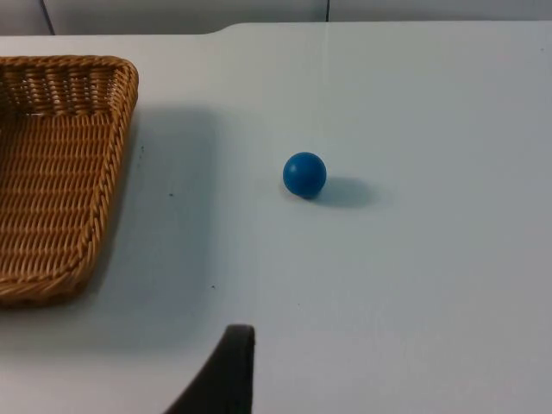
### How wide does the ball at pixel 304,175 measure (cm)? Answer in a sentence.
A gripper closing on the ball at pixel 304,175 needs an opening of about 4.3 cm.

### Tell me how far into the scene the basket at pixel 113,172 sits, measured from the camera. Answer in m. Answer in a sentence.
In this image, the depth of the basket at pixel 113,172 is roughly 0.481 m.

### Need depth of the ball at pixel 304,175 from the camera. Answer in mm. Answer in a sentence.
From the lens, the ball at pixel 304,175 is about 493 mm away.

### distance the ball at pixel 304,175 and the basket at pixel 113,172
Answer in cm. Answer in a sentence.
Going straight from the ball at pixel 304,175 to the basket at pixel 113,172 covers 17.5 cm.

